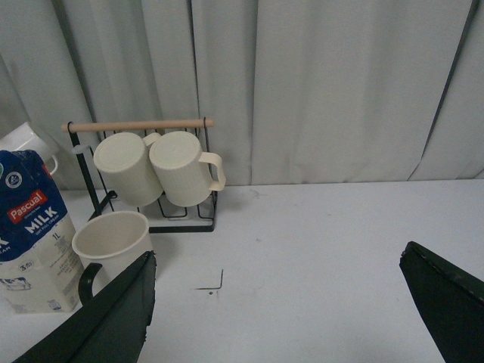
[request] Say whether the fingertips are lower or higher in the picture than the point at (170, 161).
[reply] lower
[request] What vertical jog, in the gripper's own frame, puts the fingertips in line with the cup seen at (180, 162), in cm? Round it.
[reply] down: 11 cm
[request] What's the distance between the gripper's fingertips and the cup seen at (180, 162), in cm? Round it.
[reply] 34 cm
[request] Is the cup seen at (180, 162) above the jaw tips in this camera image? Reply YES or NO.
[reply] YES
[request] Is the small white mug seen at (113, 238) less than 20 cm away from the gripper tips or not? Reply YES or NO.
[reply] NO
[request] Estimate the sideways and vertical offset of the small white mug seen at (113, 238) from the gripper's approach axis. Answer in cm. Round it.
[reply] left: 20 cm and down: 22 cm
